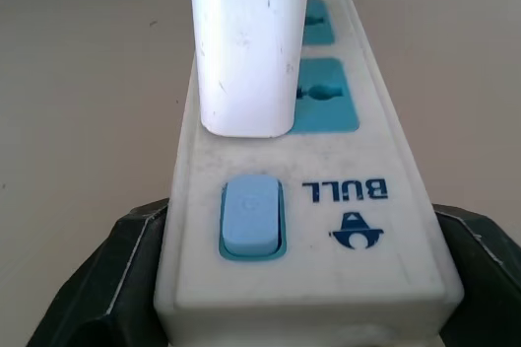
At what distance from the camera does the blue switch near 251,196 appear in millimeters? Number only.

80

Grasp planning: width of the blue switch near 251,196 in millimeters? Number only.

11

